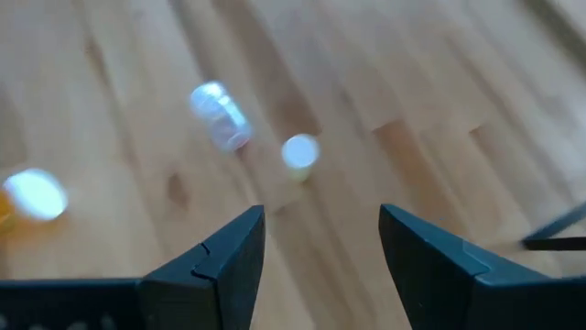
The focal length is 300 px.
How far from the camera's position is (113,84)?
1.018 feet

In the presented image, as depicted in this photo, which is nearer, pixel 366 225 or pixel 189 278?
pixel 189 278

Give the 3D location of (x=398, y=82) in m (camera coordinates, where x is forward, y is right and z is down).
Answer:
(0.320, 0.108, -0.090)

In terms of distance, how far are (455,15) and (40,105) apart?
1.531 ft

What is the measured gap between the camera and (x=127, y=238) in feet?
0.875

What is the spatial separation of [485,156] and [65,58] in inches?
17.91

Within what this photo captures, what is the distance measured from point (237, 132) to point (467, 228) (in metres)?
0.233

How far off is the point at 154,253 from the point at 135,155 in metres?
0.097

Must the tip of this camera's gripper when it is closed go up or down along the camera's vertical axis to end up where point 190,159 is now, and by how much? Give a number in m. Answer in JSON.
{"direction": "up", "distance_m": 0.025}

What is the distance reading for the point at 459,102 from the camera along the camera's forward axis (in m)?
0.316

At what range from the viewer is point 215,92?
278 mm

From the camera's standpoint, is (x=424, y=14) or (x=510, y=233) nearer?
(x=510, y=233)

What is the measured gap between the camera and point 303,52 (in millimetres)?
327

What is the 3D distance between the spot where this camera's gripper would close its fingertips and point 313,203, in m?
0.173

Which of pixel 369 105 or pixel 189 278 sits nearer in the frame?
pixel 189 278

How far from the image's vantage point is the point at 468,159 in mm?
298

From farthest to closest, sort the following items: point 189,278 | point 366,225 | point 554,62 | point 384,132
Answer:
point 554,62, point 384,132, point 366,225, point 189,278

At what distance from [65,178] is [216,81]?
0.173 m

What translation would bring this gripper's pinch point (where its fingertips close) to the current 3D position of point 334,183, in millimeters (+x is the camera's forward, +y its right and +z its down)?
(177, 24, -1)

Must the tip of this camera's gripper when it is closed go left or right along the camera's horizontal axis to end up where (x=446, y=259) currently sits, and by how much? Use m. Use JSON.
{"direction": "right", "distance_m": 0.023}

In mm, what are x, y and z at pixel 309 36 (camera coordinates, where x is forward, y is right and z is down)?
(334, 11, -146)

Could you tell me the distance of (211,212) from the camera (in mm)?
276

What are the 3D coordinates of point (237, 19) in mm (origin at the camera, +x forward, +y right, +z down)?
(337, -70, -166)

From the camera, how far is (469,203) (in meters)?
0.285

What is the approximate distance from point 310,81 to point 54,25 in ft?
0.965

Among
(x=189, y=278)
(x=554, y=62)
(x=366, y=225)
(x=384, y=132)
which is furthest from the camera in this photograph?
(x=554, y=62)

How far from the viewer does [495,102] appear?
317 millimetres
